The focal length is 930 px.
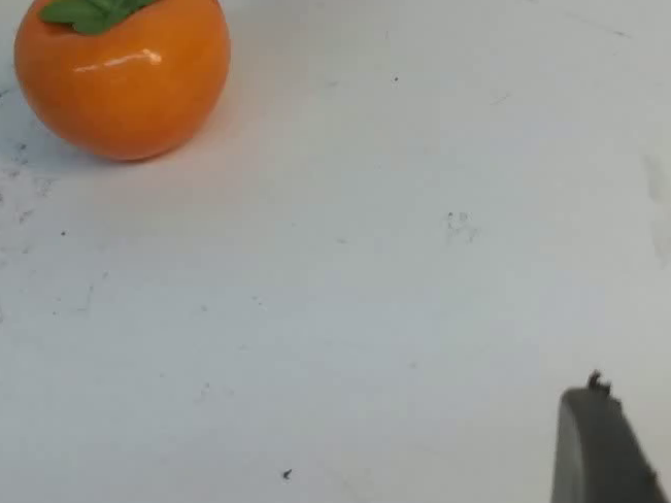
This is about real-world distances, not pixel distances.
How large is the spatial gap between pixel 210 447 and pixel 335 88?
17.6 cm

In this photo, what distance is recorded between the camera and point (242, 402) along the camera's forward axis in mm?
282

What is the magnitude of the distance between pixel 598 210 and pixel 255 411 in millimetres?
132

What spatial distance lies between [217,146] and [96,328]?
0.318 ft

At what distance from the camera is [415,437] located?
0.862 feet

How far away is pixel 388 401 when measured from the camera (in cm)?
27.3

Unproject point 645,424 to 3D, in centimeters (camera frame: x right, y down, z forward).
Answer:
(8.3, 4.6, 25.4)

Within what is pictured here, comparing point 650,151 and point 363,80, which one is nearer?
point 650,151

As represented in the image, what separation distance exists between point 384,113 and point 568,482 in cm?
28.6

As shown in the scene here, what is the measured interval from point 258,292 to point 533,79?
144 millimetres

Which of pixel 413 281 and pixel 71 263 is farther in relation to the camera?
pixel 71 263

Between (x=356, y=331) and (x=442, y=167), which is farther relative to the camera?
(x=442, y=167)

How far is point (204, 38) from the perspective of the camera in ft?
1.152

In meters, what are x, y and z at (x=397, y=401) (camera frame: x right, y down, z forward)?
(0.018, 0.044, 0.273)

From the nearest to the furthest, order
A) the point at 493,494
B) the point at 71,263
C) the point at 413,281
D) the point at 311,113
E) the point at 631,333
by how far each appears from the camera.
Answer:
1. the point at 493,494
2. the point at 631,333
3. the point at 413,281
4. the point at 71,263
5. the point at 311,113

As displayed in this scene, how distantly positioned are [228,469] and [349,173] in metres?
0.129

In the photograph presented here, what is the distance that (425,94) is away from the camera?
37.6 cm

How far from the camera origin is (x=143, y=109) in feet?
1.127

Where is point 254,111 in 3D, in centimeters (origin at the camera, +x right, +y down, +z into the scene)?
(-3.4, -5.8, 38.8)

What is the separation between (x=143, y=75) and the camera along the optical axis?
0.338 metres

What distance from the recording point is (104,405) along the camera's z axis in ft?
0.954

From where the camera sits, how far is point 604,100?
0.354m

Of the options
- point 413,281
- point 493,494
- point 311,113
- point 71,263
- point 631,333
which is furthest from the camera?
point 311,113
